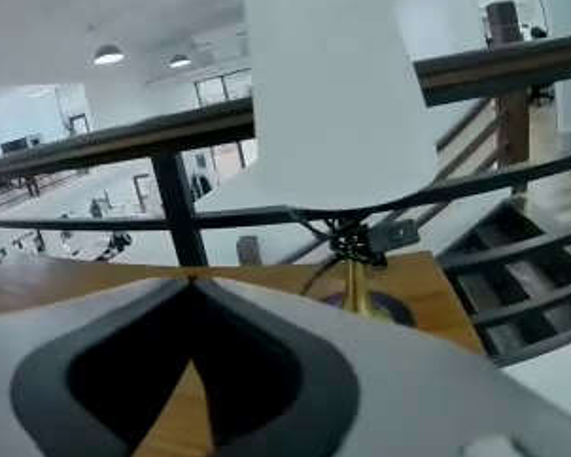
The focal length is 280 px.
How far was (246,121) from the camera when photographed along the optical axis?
46.0 centimetres

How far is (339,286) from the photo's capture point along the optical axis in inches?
18.93

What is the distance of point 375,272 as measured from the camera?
0.50 metres

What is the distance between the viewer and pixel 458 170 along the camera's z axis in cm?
199.9

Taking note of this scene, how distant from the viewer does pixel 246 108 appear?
1.476 ft
